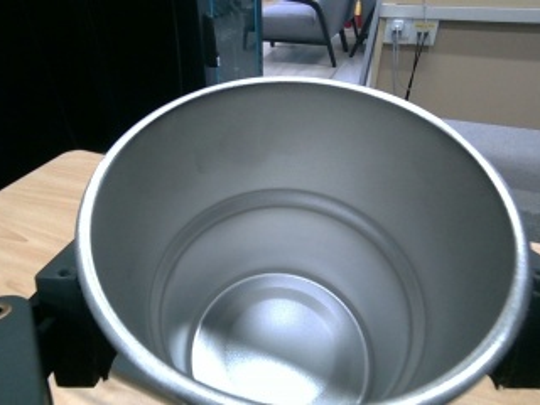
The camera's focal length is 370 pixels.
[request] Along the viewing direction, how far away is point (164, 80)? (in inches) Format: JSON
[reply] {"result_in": 53.1}
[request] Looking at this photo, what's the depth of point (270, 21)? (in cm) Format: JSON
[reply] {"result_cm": 225.6}
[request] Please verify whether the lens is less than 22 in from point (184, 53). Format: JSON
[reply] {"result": false}
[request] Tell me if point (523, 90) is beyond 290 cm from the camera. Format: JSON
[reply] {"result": false}
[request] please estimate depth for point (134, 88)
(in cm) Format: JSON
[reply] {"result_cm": 137.4}
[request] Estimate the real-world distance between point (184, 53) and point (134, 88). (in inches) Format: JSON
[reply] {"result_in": 9.6}
